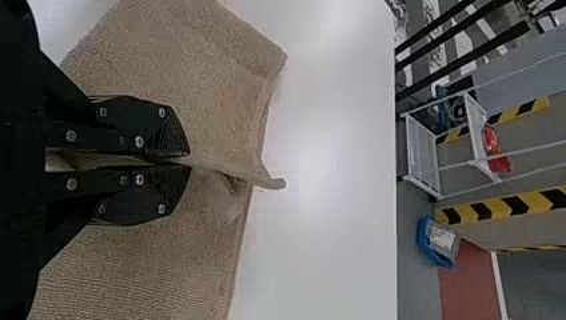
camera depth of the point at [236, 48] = 0.3 meters
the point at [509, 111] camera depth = 2.0 meters
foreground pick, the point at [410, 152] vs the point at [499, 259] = The point at [410, 152]
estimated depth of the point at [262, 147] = 0.3 meters
